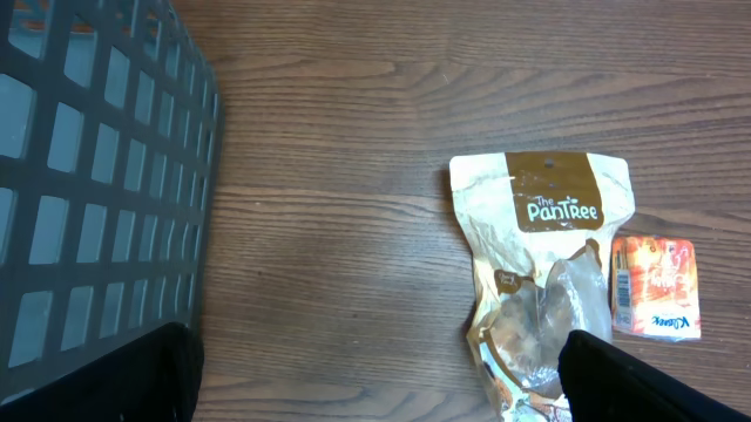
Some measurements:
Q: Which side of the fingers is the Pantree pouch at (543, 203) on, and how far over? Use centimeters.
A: Right by 12.4 cm.
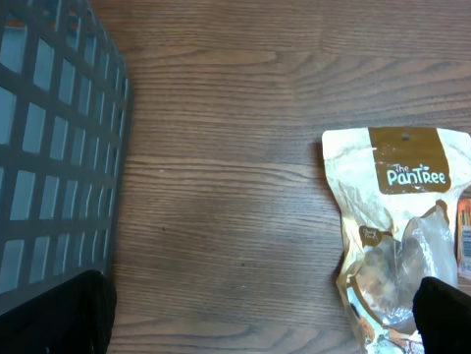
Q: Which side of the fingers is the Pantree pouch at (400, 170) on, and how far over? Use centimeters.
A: Right by 12.3 cm.
